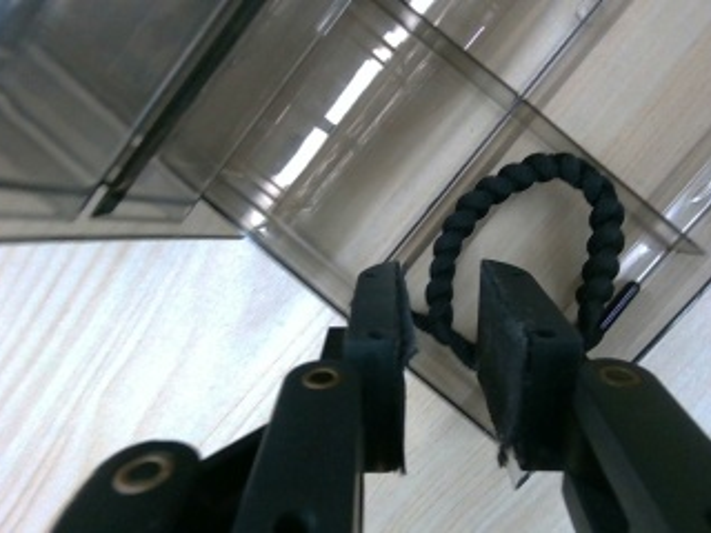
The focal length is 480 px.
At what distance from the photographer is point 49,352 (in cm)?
18.5

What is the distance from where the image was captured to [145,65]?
8.4 cm

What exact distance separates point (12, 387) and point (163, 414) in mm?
60

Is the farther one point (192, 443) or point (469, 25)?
point (192, 443)

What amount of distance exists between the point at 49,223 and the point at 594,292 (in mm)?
123

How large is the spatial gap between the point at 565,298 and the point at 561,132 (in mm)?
51

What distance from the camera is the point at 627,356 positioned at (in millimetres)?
142

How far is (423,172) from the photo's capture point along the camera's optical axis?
0.151 m

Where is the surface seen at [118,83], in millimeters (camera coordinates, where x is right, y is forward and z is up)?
(-38, 82, 30)

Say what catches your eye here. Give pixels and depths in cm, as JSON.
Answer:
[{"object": "box", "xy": [298, 209], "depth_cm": 16.1}]

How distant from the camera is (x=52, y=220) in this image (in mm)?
87

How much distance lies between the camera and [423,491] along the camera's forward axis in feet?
0.524

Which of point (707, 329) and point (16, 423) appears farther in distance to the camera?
point (16, 423)

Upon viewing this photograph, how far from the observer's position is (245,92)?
0.126 meters

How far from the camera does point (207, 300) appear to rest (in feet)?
0.559

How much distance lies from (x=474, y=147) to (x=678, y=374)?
95mm

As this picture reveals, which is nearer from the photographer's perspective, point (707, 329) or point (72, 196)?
point (72, 196)

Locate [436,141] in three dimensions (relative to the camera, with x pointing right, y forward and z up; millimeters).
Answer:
(26, 149, 39)
